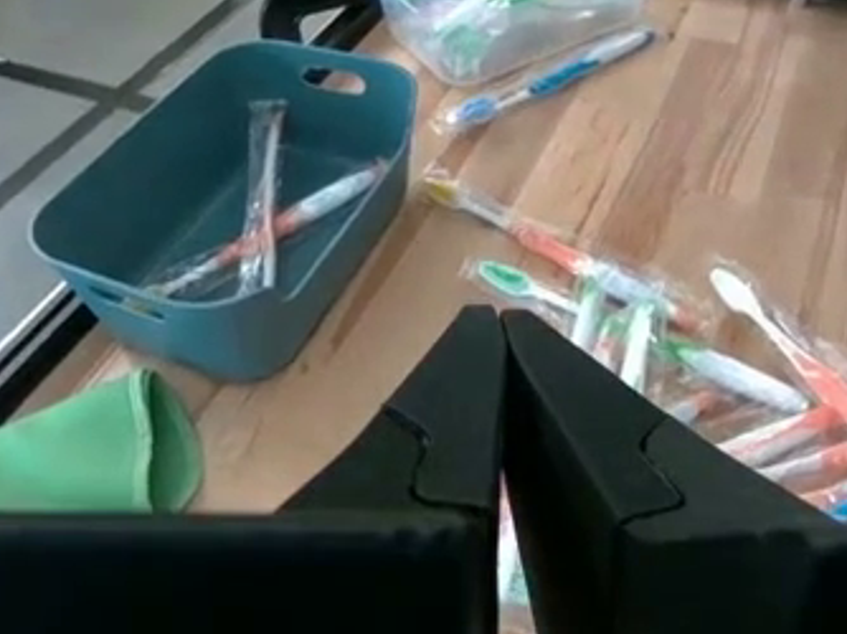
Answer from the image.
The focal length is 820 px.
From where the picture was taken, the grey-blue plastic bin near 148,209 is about 479 mm away.
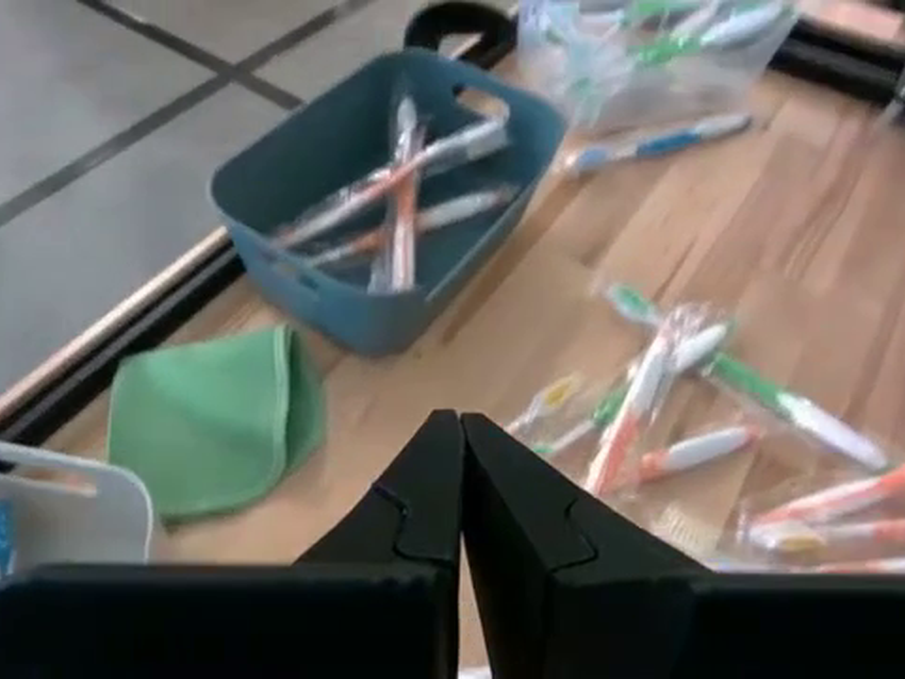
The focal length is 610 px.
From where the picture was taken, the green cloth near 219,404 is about 329 mm away.
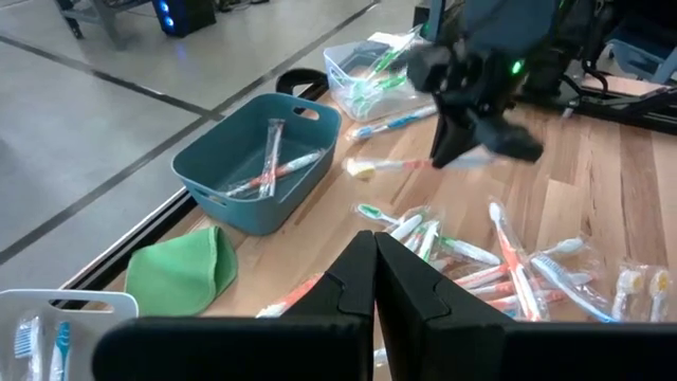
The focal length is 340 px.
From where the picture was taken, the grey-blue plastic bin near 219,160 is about 466 mm away.
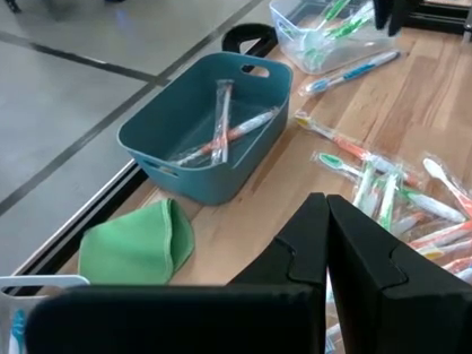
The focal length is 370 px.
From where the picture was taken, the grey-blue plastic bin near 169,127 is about 473 mm away.
